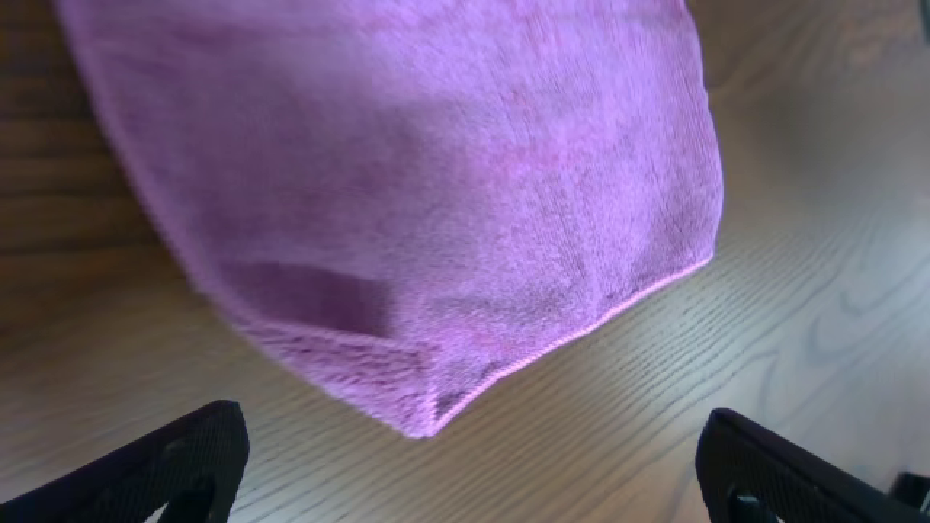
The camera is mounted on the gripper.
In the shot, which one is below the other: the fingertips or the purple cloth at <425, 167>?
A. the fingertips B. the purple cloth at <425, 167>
A

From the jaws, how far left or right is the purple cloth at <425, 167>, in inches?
Left 0.6 in.

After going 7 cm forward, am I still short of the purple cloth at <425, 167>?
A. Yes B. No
A

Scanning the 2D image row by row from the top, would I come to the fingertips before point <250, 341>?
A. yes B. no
B

